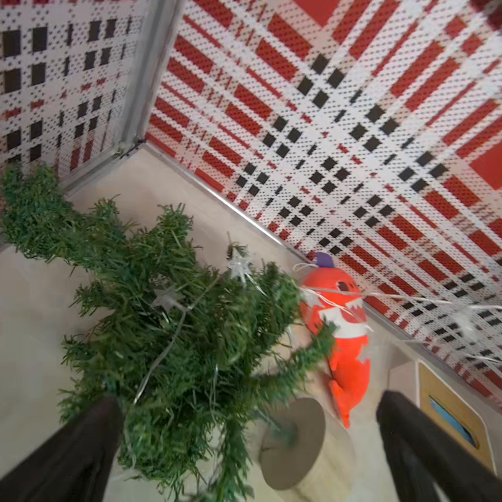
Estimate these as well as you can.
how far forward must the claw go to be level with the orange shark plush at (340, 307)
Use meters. 0.285 m
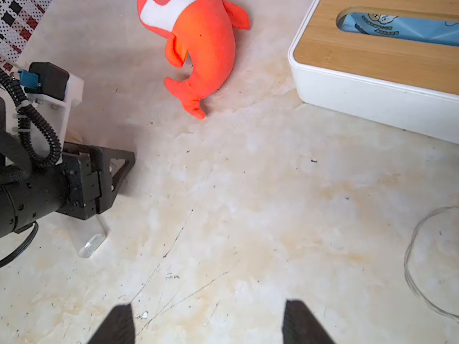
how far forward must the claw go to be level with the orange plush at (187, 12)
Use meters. 0.345 m
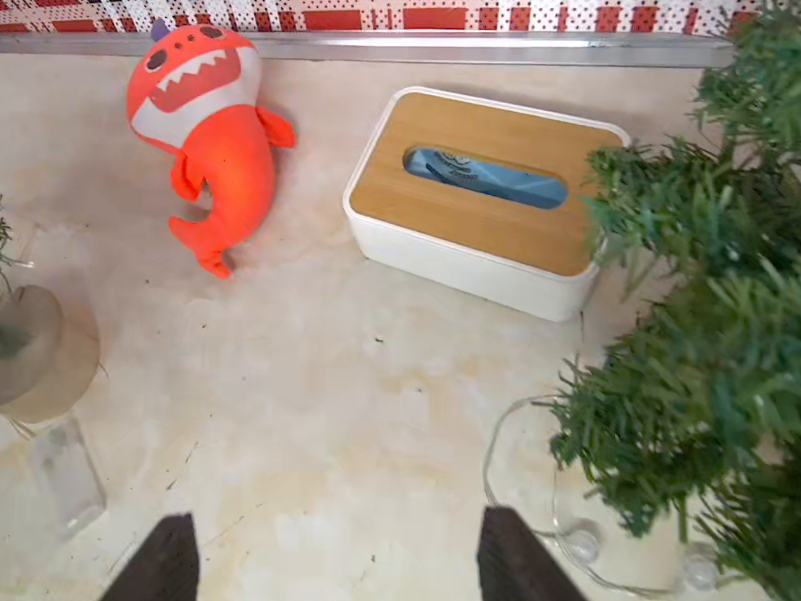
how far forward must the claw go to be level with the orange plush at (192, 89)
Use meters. 0.403 m
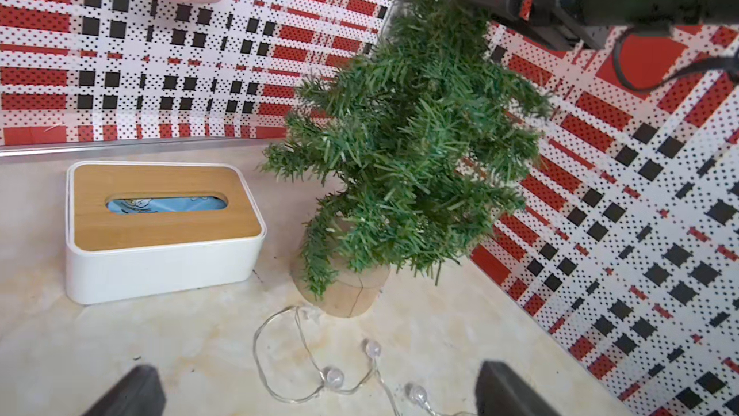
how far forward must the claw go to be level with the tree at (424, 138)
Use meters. 0.197 m
